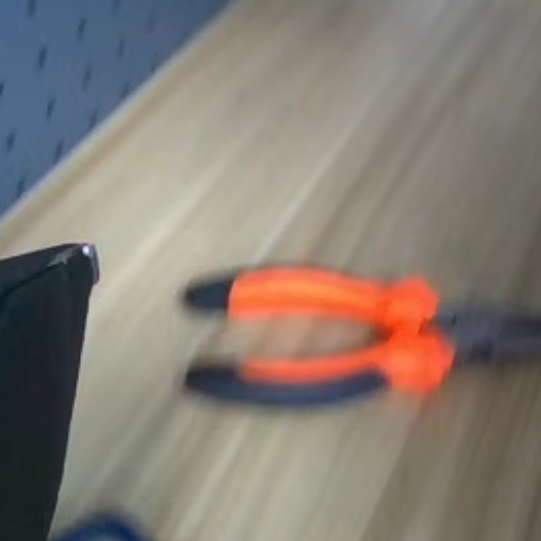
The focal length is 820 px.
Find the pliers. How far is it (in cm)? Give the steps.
Pixel: (430, 333)
Opposite edges: (398, 279), (398, 389)
Size in the image = 389 - 279 = 110 px
Physical size ~ 4.2 cm
Distance from the camera = focal length * physical size / size in the image = 820 * 4.2 / 110 = 31.3 cm
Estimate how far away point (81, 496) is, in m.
0.259
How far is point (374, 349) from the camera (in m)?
0.292
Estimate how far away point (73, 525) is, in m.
0.252
